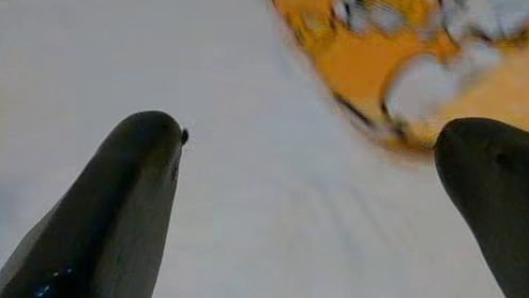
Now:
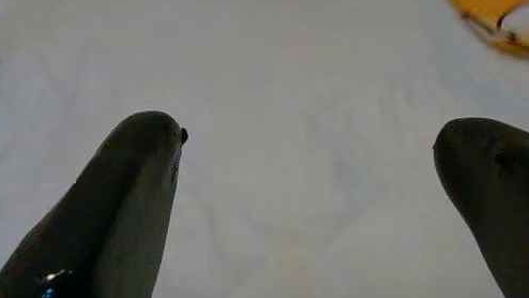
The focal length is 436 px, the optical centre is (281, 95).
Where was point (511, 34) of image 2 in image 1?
[399, 125]
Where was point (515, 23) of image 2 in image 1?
[403, 102]
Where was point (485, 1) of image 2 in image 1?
[362, 68]
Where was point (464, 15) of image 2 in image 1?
[336, 97]
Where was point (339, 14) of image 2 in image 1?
hidden
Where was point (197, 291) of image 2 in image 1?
out of view
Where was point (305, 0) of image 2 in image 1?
hidden
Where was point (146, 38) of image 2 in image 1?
out of view
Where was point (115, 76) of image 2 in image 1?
out of view
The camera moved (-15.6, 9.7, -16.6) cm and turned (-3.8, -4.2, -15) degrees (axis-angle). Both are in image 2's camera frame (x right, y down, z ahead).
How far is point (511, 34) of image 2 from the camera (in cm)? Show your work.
Same point in image 1: (399, 125)
Lens distortion: small
With the camera's turn undone = (399, 125) rotated by (3.8, 4.2, 15) degrees = (425, 131)
Parallax in y = 131 − 34 = 97 px
Pixels from centre = 131 − 95 = 36 px
Depth = (focal length × move down − pixels from centre × move ahead) ÷ parallax = (436 × 9.7 − 36 × (-16.6)) ÷ 97 = (4229.2 − (-597.6)) ÷ 97 = 4826.8 ÷ 97 = 49.8 cm
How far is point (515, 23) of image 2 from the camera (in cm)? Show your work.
Same point in image 1: (403, 102)
Lens distortion: small
With the camera's turn undone = (403, 102) rotated by (3.8, 4.2, 15) degrees = (435, 109)
Parallax in y = 109 − 23 = 86 px
Pixels from centre = 109 − 95 = 14 px
Depth = (focal length × move down − pixels from centre × move ahead) ÷ parallax = (436 × 9.7 − 14 × (-16.6)) ÷ 86 = (4229.2 − (-232.4)) ÷ 86 = 4461.6 ÷ 86 = 51.9 cm
